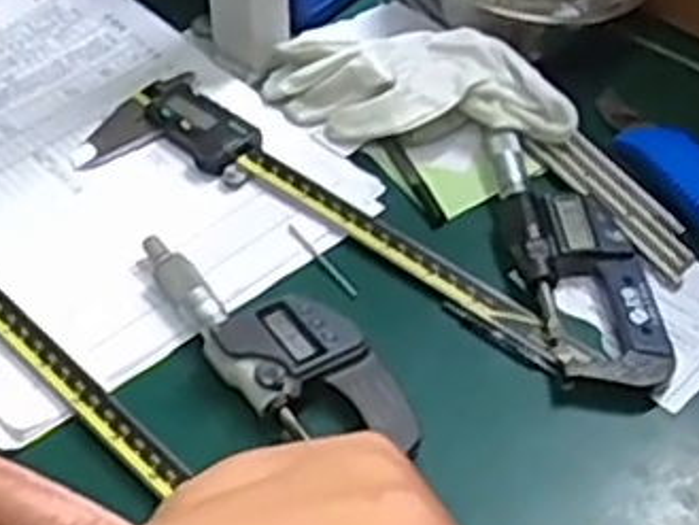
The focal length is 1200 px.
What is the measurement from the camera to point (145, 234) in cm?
55.6

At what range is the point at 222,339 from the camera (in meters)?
0.499

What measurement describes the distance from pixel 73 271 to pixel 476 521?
21.5cm

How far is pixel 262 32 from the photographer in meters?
0.614

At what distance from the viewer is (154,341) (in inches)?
20.30

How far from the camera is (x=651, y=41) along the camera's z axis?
65.8 centimetres

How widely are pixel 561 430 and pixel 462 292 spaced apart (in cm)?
7.9

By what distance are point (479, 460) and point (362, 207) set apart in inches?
6.03

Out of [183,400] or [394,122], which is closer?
[183,400]

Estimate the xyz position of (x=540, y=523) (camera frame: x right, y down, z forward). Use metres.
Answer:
(0.073, 0.100, 0.459)

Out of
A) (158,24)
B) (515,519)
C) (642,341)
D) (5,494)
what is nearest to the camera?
(5,494)

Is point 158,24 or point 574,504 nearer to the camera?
point 574,504

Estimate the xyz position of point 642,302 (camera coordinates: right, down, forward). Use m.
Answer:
(0.127, 0.018, 0.516)

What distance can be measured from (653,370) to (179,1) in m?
0.332

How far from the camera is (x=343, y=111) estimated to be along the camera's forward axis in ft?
1.967

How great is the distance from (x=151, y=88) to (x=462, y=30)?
0.526ft

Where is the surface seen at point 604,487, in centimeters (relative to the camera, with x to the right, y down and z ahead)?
(10.2, 9.0, 47.5)

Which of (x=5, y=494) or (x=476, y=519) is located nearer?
(x=5, y=494)

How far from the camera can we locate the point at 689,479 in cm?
47.7

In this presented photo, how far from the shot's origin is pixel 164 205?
56.9 centimetres

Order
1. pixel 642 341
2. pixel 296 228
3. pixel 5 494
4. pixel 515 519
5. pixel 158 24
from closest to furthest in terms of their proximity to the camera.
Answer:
pixel 5 494
pixel 515 519
pixel 642 341
pixel 296 228
pixel 158 24

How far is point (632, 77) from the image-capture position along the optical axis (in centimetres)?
68.2

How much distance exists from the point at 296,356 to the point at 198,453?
5.5cm
